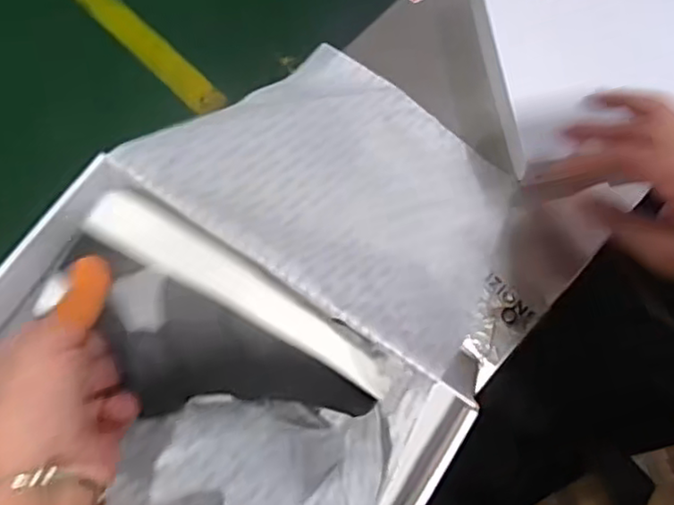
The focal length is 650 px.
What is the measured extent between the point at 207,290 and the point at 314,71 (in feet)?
0.70

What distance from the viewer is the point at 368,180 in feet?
1.61

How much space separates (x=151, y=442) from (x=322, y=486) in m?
0.10

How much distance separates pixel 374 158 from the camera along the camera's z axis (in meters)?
0.50

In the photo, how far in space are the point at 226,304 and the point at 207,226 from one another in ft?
0.16

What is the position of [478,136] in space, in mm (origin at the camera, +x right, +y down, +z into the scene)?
(115, -94, 502)

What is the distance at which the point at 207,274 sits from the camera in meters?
0.42

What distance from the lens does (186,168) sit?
1.457 ft

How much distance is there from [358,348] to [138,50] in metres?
0.35

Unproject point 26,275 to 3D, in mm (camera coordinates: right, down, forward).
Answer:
(-178, 7, 448)

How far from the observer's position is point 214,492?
16.67 inches

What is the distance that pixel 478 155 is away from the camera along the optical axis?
49.9cm

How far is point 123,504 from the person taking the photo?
433 millimetres

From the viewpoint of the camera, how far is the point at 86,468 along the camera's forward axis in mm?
360

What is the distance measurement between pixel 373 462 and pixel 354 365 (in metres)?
0.07

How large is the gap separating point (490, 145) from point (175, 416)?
0.28m

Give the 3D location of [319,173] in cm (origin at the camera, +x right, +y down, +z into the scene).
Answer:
(-0.9, -6.0, 48.5)

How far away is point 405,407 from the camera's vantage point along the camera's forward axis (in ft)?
1.62

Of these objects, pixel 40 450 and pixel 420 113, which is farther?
pixel 420 113
